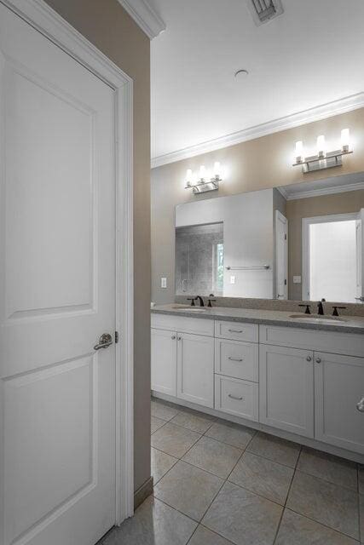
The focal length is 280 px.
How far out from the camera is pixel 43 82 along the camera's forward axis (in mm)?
1051

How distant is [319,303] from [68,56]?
236 centimetres

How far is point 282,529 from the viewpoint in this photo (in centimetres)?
134

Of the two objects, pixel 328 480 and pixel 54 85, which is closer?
pixel 54 85

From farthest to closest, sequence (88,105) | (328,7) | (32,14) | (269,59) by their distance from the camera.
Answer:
(269,59) → (328,7) → (88,105) → (32,14)

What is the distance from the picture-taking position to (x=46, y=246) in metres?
1.06

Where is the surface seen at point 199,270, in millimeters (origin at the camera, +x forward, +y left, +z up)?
(3057, -198, 24)

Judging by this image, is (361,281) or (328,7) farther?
(361,281)

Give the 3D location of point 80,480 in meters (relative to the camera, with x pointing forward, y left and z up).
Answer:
(1.18, 0.43, -0.89)

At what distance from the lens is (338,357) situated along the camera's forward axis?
181 centimetres

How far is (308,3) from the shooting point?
4.94 feet

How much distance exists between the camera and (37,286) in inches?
40.7

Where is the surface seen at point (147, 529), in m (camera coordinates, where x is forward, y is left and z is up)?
(1.33, 0.17, -1.24)

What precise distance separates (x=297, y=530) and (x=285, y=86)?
2812 mm

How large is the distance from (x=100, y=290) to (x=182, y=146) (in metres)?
2.39

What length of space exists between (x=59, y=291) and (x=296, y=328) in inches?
62.1

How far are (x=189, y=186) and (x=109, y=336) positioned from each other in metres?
2.24

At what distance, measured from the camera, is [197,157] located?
3145mm

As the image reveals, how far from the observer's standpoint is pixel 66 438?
1126mm

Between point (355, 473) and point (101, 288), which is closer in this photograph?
point (101, 288)

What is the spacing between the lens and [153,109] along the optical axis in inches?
95.0

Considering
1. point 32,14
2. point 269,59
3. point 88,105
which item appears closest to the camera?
point 32,14

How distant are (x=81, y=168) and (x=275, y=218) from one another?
1953mm
